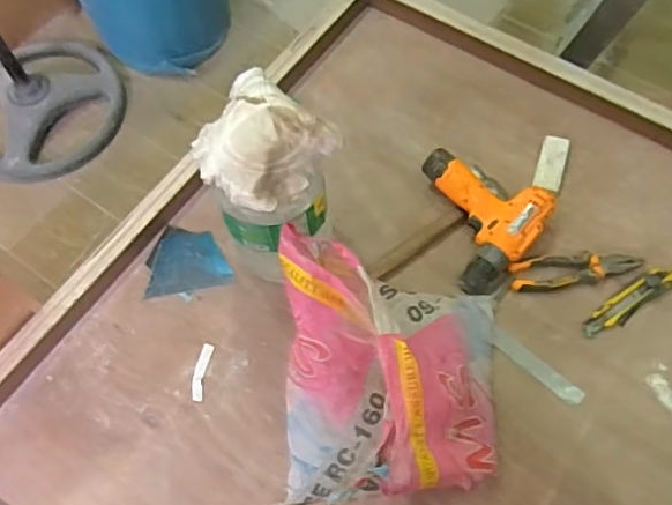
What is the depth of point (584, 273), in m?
0.964
